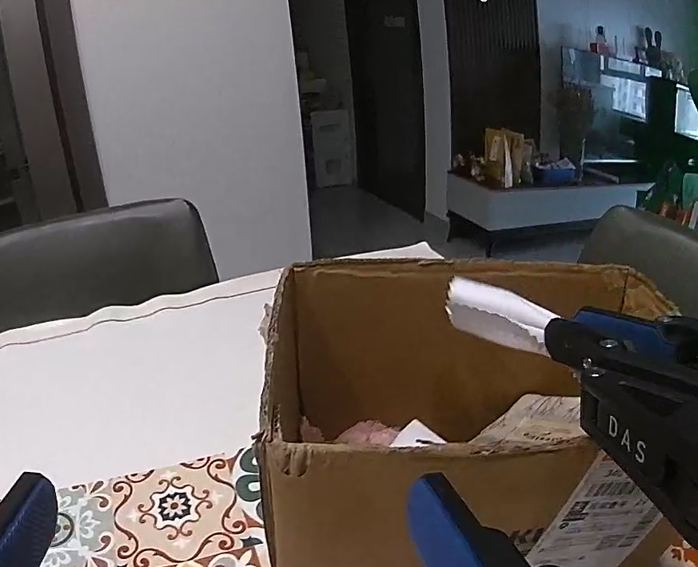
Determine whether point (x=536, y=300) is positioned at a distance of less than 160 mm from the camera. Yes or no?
No.
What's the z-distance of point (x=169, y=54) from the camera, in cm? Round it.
116 cm or so.
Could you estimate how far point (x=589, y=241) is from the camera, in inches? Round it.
22 in from the camera.
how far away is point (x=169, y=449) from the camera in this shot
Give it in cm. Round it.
Maybe 35 cm.
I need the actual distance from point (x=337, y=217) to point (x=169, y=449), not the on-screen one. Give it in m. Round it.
I'd say 2.83 m.
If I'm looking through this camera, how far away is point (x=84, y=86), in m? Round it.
Its depth is about 1.09 m.
